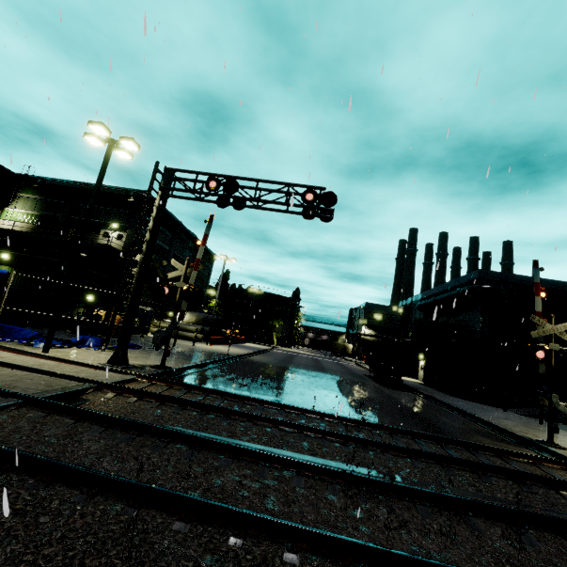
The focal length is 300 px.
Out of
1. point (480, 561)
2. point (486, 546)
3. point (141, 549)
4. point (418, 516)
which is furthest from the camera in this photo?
point (418, 516)

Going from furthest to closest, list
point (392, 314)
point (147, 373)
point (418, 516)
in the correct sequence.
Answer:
point (392, 314) > point (147, 373) > point (418, 516)

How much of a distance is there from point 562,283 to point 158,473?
31.6 metres

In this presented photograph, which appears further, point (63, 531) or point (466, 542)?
point (466, 542)

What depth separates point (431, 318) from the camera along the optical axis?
1382 inches

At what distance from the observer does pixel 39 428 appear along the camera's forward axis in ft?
18.6

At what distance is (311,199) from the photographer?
12219 millimetres

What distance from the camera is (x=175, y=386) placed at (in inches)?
421

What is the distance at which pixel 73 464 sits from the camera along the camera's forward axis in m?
4.22

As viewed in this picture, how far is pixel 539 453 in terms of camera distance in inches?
444

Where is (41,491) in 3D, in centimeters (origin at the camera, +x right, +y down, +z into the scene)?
(-308, 264, 389)

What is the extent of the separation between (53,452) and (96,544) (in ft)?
7.71

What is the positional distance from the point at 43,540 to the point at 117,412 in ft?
15.7

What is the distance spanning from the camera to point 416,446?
9.18 meters

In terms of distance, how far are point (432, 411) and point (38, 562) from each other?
18.1m

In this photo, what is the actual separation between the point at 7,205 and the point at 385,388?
43.6 meters

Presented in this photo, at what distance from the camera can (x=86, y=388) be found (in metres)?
8.40

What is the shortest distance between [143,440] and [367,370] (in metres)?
40.4

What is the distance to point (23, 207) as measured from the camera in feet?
109

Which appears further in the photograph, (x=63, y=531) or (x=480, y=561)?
(x=480, y=561)

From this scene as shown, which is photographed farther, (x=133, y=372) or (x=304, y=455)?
(x=133, y=372)

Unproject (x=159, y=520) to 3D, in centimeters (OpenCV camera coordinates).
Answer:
(-153, 292, 377)

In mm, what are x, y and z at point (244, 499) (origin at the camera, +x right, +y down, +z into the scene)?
(-581, 3270, 4615)
